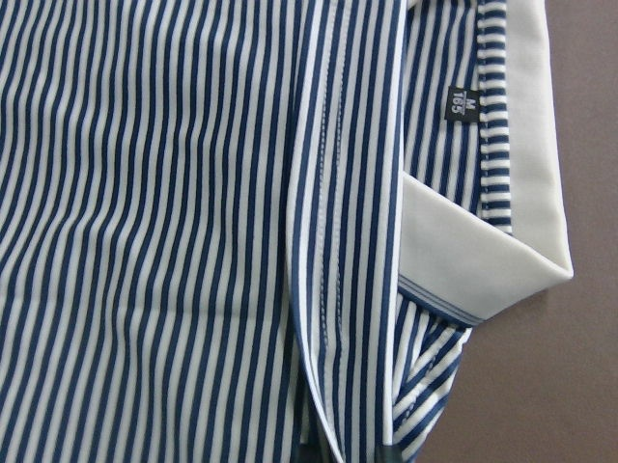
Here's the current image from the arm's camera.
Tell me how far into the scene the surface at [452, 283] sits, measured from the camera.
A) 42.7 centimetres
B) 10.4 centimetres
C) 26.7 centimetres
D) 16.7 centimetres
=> D)
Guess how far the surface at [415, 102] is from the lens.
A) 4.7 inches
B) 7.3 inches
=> B)
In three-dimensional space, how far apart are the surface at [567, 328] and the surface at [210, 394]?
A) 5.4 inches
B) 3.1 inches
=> A)
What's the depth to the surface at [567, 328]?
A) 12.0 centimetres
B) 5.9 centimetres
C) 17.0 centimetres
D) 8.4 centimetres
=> C)
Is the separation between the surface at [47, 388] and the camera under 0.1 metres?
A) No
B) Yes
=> A)
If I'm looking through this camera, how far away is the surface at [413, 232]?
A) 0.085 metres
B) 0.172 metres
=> B)
